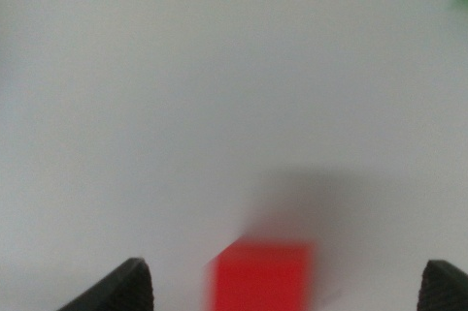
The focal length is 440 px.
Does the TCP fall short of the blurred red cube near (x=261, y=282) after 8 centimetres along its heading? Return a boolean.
true

